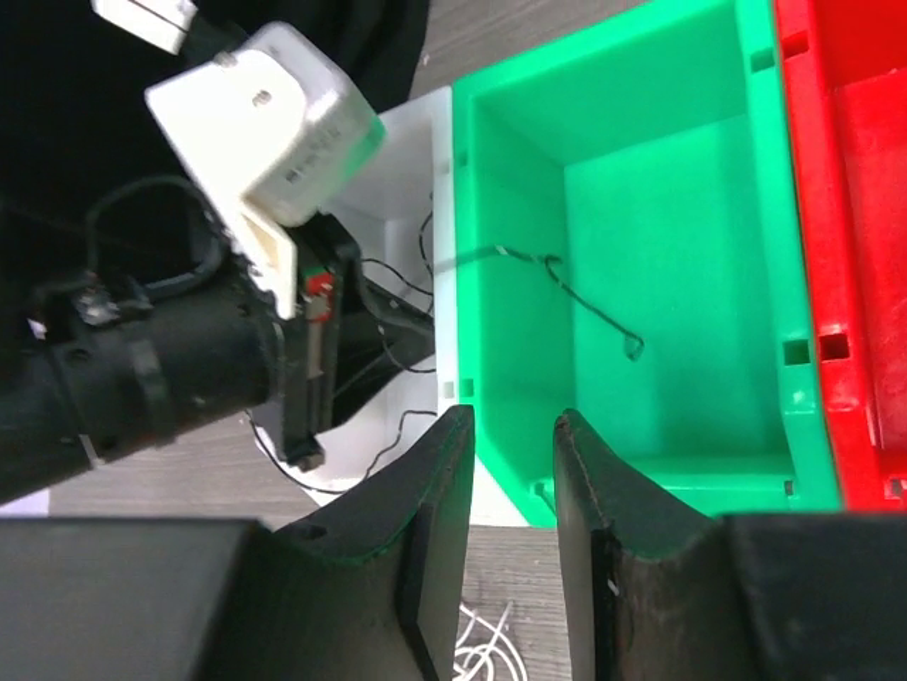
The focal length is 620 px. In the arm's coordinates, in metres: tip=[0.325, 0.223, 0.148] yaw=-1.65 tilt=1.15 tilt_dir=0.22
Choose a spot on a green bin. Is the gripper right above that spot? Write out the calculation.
Green bin: at (610, 185)
Spot straight below the gripper: (684, 438)
Error right in the image ~ -0.027 m
Error up in the image ~ 0.118 m
Image right, in the arm's axes = (cos(yaw), sin(yaw)) = (cos(-1.65), sin(-1.65)) = (-0.079, -0.997)
Image up, in the arm's axes = (-sin(yaw), cos(yaw)) = (0.997, -0.079)
Move = error right * image right + error up * image up = -0.027 * (-0.079, -0.997) + 0.118 * (0.997, -0.079) = (0.120, 0.018) m
Target = tip + move = (0.325, 0.223) + (0.120, 0.018) = (0.445, 0.241) m
Distance to move = sqrt(0.120**2 + 0.018**2) = 0.121 m
Lined up (within 0.02 m)? 0.121 >= 0.02, so no
